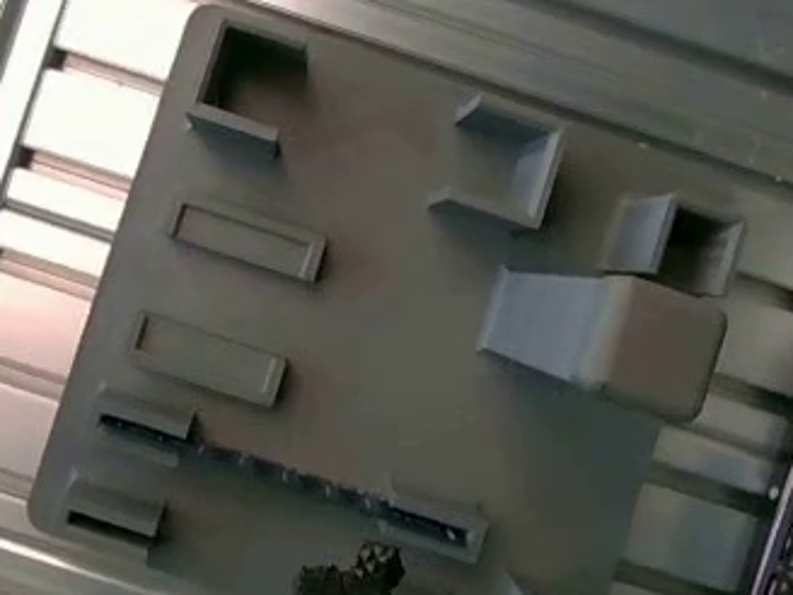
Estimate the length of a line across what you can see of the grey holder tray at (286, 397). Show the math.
Physical size ≈ 21.5 cm
Edge pixels: (110, 261), (653, 443)
Size in pixels = √((653 − 110)² + (443 − 261)²) = 573 px
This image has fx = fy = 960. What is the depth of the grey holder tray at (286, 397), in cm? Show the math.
Distance = focal length × physical size / size in pixels = 960 × 21.5 / 573 = 36.0 cm
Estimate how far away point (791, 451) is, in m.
0.37
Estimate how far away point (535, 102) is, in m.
0.37
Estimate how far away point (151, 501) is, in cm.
35.3
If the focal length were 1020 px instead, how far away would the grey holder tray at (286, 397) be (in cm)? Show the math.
Distance = focal length × physical size / size in pixels = 1020 × 21.5 / 573 = 38.3 cm
